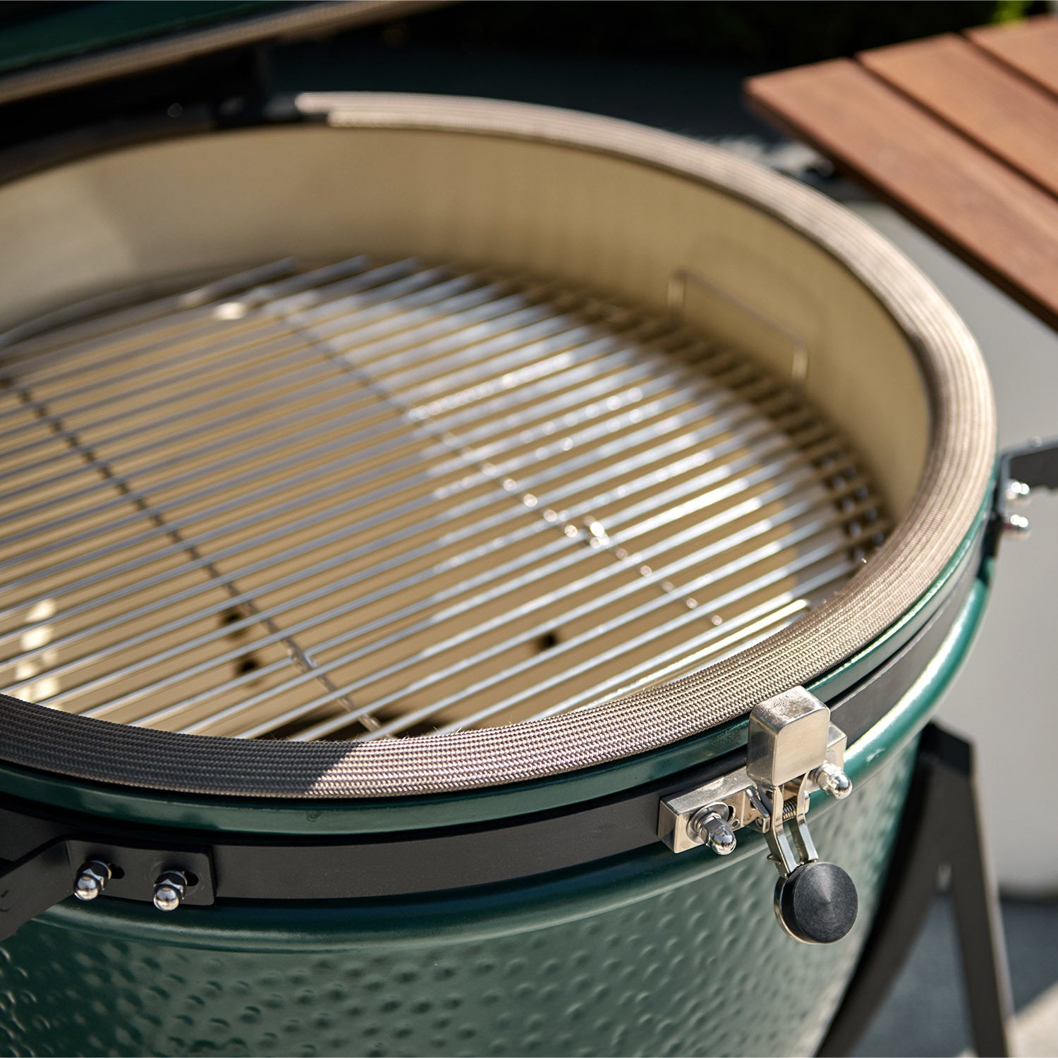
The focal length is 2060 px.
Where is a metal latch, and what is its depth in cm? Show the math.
Pixel: (776, 812)
Endpoints: (757, 706), (806, 943)
Size in the image = sqrt((806 - 757)^2 + (943 - 706)^2) = 242 px
Actual size: about 8.8 cm
Distance = focal length * actual size / size in the image = 2060 * 8.8 / 242 = 74.9 cm
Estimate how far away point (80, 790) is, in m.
0.739
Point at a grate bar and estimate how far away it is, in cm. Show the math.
Pixel: (288, 603)
Endpoints: (15, 685), (707, 432)
Size in the image = sqrt((707 - 15)^2 + (685 - 432)^2) = 737 px
Actual size: about 34.7 cm
Distance = focal length * actual size / size in the image = 2060 * 34.7 / 737 = 97.0 cm
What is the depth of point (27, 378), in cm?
112.1
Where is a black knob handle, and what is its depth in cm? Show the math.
Pixel: (817, 903)
Endpoints: (779, 882), (854, 922)
Size in the image = sqrt((854 - 779)^2 + (922 - 882)^2) = 85 px
Actual size: about 3.0 cm
Distance = focal length * actual size / size in the image = 2060 * 3.0 / 85 = 72.7 cm
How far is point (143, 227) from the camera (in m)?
1.201
